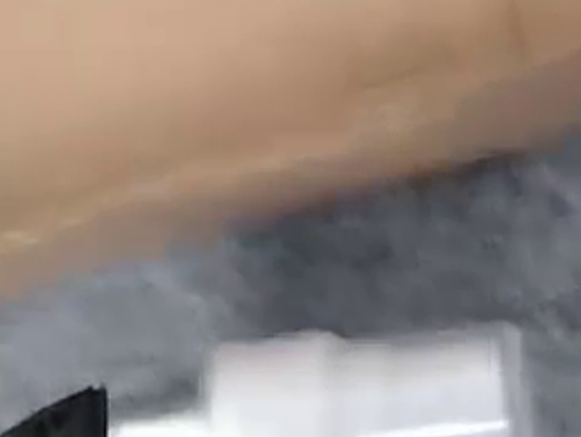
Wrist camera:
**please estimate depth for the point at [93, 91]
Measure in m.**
approximately 0.242 m

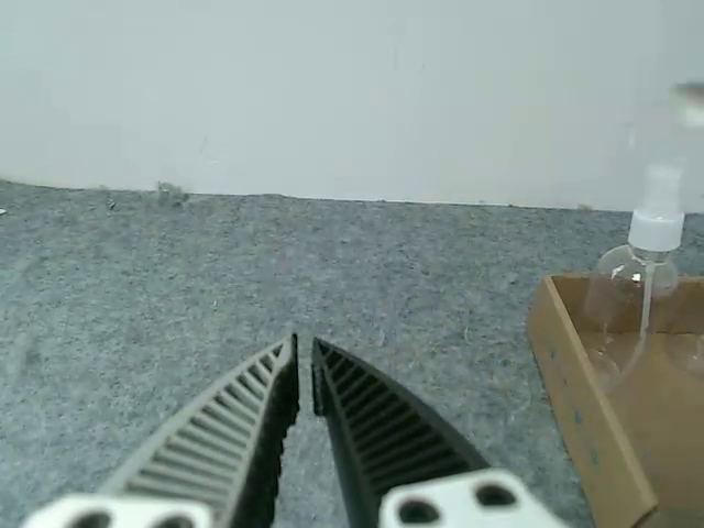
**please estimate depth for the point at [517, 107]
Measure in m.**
approximately 0.403 m

